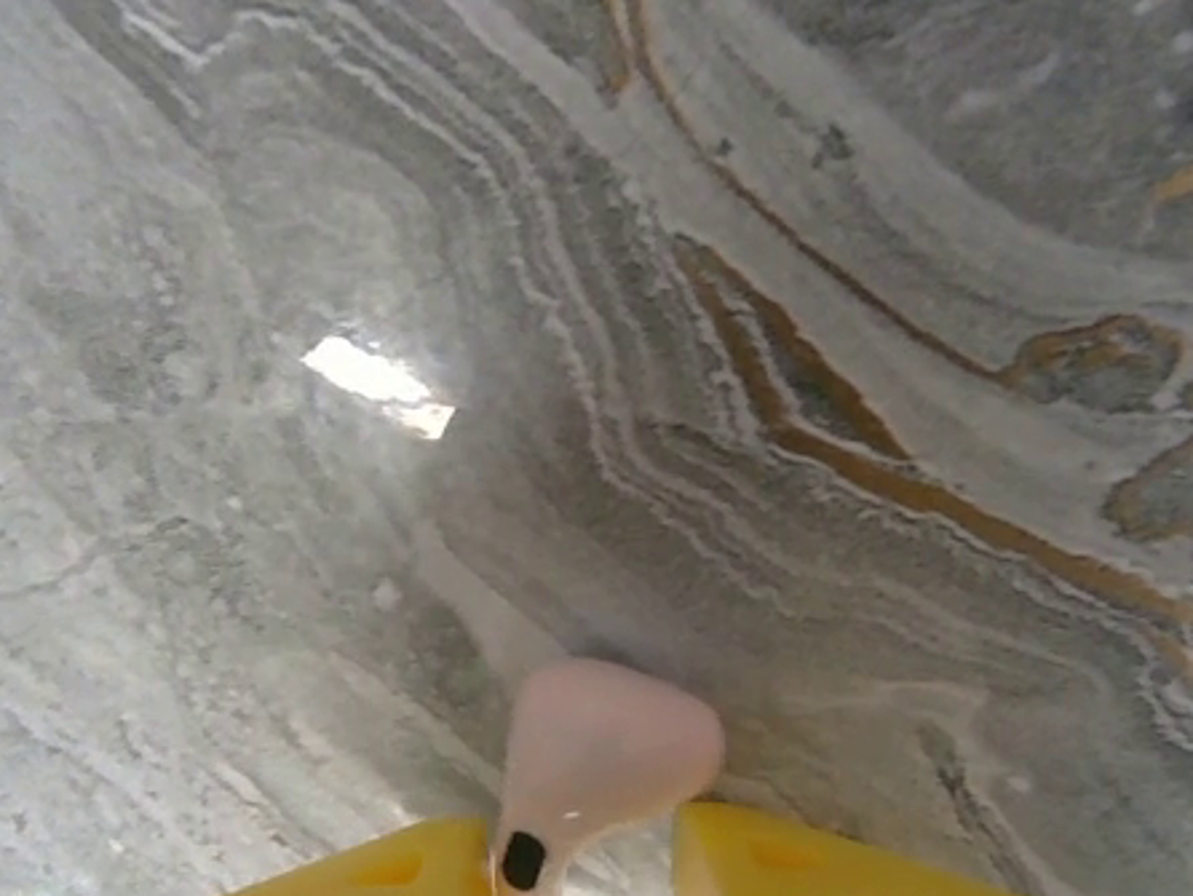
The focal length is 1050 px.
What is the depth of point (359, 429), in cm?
8.2
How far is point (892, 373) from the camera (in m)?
0.071
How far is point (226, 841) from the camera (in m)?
0.107
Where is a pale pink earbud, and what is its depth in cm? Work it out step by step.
Position in the image: (611, 747)
Endpoints: (516, 705), (617, 826)
Span in the image = sqrt((617 - 516)^2 + (826 - 705)^2) = 158 px
Real span ≈ 1.3 cm
Depth = focal length * real span / span in the image = 1050 * 1.3 / 158 = 8.6 cm
